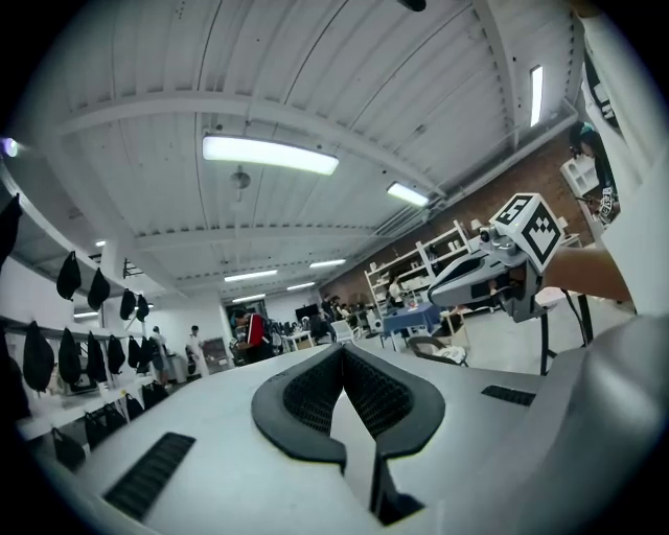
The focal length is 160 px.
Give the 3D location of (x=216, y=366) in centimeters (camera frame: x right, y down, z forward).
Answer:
(-352.8, 287.7, 340.6)

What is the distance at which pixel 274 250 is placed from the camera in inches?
140.43

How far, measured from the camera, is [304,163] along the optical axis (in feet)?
4.299

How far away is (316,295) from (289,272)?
5.109ft

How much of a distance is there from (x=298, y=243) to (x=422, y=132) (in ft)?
10.642

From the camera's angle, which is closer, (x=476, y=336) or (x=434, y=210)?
(x=476, y=336)

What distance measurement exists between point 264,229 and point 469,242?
400.4cm

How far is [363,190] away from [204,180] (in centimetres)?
235.0

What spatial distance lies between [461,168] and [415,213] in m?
1.463

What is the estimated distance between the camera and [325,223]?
327.0cm

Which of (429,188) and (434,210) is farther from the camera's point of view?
(434,210)

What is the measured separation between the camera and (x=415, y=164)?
86.71 inches

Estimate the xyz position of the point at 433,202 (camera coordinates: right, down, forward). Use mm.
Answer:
(2172, -1496, 3232)

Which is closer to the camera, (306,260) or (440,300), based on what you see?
(440,300)

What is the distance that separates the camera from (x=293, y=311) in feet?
16.626

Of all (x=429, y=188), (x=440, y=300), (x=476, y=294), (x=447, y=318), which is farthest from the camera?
(x=429, y=188)

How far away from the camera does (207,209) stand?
1.717 metres

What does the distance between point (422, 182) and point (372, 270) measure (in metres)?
2.932

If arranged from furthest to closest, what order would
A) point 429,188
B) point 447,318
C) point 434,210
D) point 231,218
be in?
1. point 434,210
2. point 429,188
3. point 231,218
4. point 447,318

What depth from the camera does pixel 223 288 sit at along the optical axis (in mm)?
4215

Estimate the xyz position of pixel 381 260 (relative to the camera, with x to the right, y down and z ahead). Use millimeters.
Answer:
(1300, -175, 4917)

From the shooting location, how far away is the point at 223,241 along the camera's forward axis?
85.56 inches

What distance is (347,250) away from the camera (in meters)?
4.996
